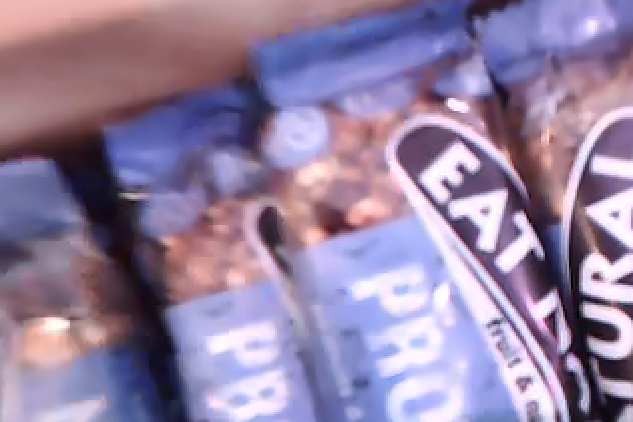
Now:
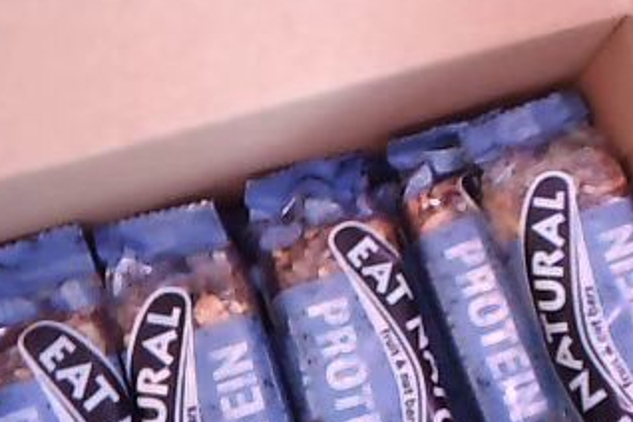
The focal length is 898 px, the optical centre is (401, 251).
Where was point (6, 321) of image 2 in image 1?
out of view
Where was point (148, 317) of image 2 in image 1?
out of view
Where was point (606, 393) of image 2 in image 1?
out of view
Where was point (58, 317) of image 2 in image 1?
out of view
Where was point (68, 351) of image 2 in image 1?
out of view
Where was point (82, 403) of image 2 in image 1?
out of view
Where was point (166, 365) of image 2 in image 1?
out of view
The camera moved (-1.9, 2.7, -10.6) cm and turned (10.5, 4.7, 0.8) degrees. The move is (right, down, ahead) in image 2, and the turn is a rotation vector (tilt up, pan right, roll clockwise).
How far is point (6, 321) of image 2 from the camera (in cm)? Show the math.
Match in image 1: out of view, so can't triangulate
Estimated depth ≈ 23.5 cm
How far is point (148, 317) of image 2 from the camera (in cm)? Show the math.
Match in image 1: out of view, so can't triangulate
Estimated depth ≈ 24.4 cm
